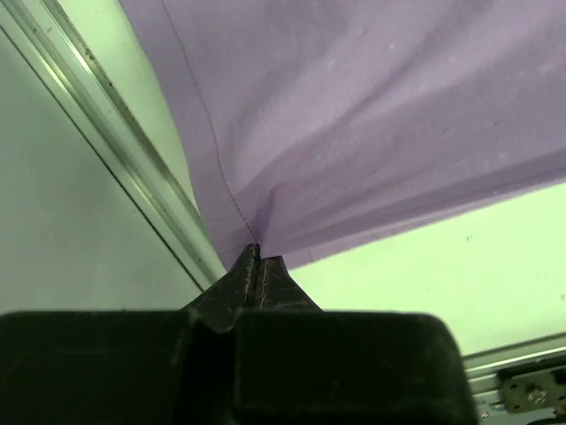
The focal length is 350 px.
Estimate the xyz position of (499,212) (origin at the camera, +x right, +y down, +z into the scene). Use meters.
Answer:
(0.142, -0.002, 0.219)

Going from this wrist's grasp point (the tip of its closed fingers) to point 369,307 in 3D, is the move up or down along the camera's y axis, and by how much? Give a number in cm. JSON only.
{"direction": "down", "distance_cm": 5.5}

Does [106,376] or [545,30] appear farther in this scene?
[545,30]

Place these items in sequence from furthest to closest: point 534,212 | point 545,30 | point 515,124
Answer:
point 534,212
point 515,124
point 545,30

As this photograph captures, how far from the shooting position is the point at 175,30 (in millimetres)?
164

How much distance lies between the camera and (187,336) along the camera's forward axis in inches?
1.50

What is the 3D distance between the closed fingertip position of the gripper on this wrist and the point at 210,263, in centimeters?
12.4

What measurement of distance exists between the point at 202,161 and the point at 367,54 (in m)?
0.106

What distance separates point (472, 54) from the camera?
0.544ft

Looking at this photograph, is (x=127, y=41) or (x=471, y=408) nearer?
(x=471, y=408)

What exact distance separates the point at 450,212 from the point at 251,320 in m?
0.214

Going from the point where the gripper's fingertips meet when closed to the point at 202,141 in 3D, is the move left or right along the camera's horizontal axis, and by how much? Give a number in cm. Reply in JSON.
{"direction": "left", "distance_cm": 3.6}

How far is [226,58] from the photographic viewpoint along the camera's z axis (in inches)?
6.74

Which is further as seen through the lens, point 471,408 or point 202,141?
point 202,141

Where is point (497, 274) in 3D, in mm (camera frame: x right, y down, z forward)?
(161, 42, 250)

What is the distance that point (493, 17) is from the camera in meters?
0.155

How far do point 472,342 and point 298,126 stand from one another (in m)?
0.246

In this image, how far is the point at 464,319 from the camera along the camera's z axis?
0.278 m

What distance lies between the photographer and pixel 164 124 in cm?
19.3

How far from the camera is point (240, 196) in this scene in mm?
205

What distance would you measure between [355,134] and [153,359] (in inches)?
6.87

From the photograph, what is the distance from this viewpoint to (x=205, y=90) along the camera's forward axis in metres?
0.182

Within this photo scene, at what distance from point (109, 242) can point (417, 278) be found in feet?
0.699

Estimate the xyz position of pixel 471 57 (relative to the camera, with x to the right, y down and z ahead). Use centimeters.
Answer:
(9.5, -7.7, 16.7)

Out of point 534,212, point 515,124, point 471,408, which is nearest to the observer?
point 471,408

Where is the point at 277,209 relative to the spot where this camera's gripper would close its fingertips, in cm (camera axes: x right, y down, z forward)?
(0.6, -2.0, 5.1)

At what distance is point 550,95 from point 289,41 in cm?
13.3
